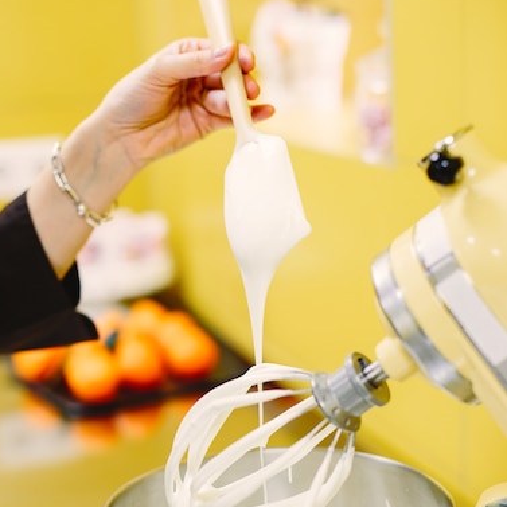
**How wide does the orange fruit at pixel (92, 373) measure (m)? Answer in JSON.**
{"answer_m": 0.07}

